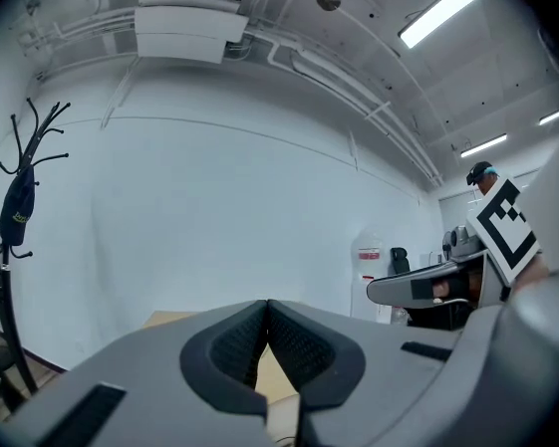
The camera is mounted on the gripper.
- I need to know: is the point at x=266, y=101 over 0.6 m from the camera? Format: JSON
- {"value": true}
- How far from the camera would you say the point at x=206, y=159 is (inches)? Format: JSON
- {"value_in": 42.5}
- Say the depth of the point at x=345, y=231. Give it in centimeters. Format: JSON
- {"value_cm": 161.1}
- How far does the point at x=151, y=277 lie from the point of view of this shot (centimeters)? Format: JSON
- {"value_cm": 75.5}
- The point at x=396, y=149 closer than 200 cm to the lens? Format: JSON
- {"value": false}
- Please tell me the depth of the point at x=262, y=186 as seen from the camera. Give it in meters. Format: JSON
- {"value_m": 1.257}
